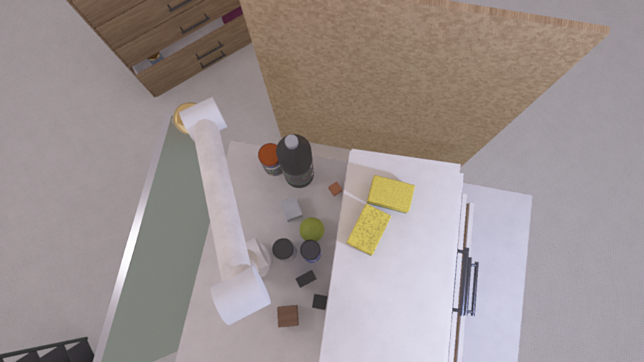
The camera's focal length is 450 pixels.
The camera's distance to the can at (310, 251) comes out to 1.16 metres.
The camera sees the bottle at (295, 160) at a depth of 1.09 metres.
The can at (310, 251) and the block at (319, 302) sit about 0.16 metres from each other.
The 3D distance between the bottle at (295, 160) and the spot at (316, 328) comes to 0.48 metres.
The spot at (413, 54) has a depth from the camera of 1.33 metres.
